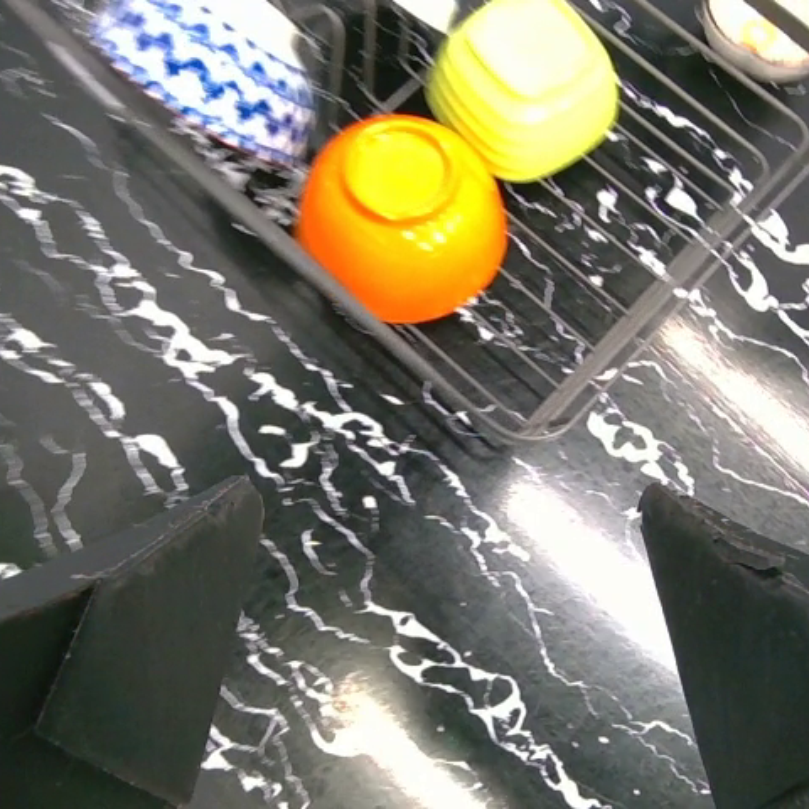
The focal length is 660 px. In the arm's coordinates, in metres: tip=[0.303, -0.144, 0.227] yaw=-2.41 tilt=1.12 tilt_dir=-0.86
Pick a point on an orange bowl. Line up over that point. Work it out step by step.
Orange bowl: pixel (401, 211)
Going straight down, the gripper lands at: (438, 545)
Gap right in the picture ≈ -0.022 m
Gap up in the picture ≈ 0.155 m
Picture right, in the arm's axes = (cos(yaw), sin(yaw)) = (cos(-2.41), sin(-2.41)) = (-0.744, -0.668)
Picture up, in the arm's axes = (-sin(yaw), cos(yaw)) = (0.668, -0.744)
Move = gap right × picture right + gap up × picture up = -0.022 × (-0.744, -0.668) + 0.155 × (0.668, -0.744) = (0.120, -0.101) m
New position = tip + move = (0.303, -0.144) + (0.120, -0.101) = (0.423, -0.245) m
Distance to move = √(0.120² + (-0.101)²) = 0.157 m
Lined up before the move (within 0.02 m)? 0.157 ≥ 0.02, so no
